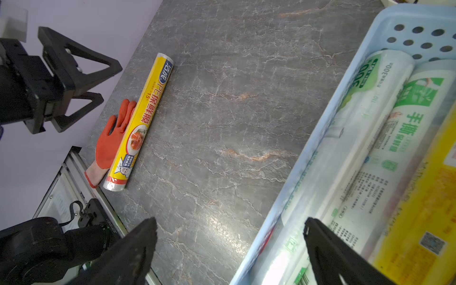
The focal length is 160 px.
Measured against the claw, the light-blue basket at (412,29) lies right.
The left/right displacement of the green label at (415,90) relative to the tool tip is 199 millimetres to the right.
In the gripper's frame, the light-blue basket sits relative to its pointing line, up or down, at 109 millimetres up.
The up/down offset of the green label at (415,90) from the tool axis, in the gripper's own frame, is 55 millimetres up.
The light-blue basket lies at roughly 161 millimetres from the camera.
